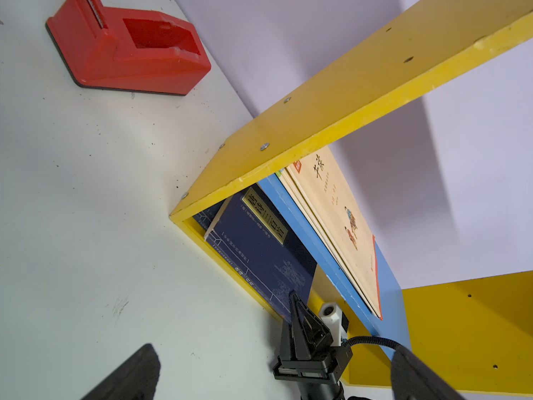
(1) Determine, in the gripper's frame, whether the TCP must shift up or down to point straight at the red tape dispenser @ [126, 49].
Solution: up
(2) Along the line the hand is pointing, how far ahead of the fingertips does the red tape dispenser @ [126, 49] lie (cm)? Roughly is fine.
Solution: 22 cm
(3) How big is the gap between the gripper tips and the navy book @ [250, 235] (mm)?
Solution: 241 mm
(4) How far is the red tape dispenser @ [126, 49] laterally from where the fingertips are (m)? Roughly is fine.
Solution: left 0.15 m
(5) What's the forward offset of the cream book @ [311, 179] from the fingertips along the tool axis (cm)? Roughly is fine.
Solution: 21 cm
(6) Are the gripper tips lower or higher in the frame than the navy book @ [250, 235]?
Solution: lower
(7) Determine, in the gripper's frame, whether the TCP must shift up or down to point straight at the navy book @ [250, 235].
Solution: down
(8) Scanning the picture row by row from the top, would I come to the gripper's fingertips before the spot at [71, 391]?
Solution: yes
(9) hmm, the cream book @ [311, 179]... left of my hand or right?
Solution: right
